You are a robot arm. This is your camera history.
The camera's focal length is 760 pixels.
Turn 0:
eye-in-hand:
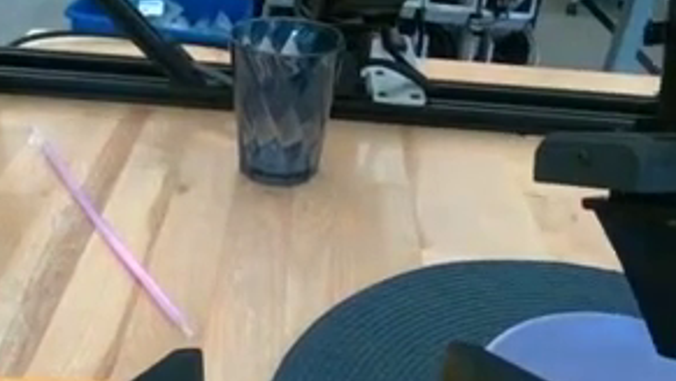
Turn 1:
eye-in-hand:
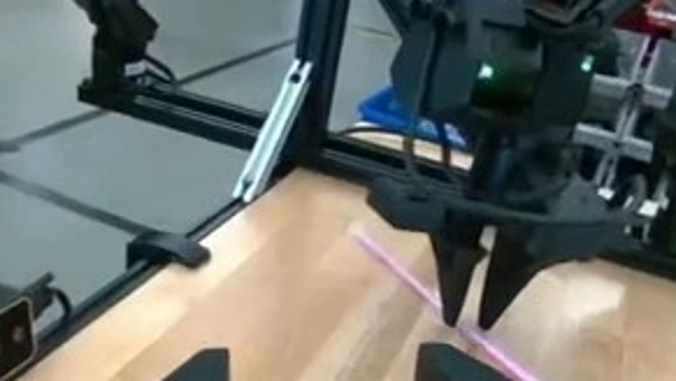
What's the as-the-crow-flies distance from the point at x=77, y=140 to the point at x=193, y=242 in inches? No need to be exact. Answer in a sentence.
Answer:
The 3D distance between the point at x=77, y=140 and the point at x=193, y=242 comes to 104 inches.
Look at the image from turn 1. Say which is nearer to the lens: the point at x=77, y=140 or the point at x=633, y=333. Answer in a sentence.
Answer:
Measured from the camera, the closer of the point at x=77, y=140 and the point at x=633, y=333 is the point at x=633, y=333.
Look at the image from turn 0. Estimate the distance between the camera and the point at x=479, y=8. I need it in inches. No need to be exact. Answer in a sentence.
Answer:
Seen from the camera, the point at x=479, y=8 lies at a depth of 91 inches.
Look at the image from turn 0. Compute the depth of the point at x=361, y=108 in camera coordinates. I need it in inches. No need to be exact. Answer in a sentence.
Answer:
The point at x=361, y=108 appears at a camera distance of 29 inches.
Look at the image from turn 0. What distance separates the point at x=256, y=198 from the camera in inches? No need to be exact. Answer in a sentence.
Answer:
The distance from the camera to the point at x=256, y=198 is 23 inches.
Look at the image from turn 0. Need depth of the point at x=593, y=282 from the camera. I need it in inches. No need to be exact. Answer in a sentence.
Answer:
By my estimate, the point at x=593, y=282 is 21 inches from the camera.
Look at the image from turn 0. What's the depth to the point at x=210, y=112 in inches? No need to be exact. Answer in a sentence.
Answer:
The z-distance from the camera to the point at x=210, y=112 is 28 inches.
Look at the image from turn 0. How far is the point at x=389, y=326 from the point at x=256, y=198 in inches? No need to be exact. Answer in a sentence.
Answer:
The estimated distance from the point at x=256, y=198 to the point at x=389, y=326 is 7 inches.
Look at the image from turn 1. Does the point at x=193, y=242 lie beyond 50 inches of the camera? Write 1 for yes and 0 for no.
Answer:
0
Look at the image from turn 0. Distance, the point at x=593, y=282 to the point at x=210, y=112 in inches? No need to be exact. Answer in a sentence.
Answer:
The direct distance between the point at x=593, y=282 and the point at x=210, y=112 works out to 15 inches.
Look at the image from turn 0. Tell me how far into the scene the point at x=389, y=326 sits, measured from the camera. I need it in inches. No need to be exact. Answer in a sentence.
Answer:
The point at x=389, y=326 is at a depth of 18 inches.
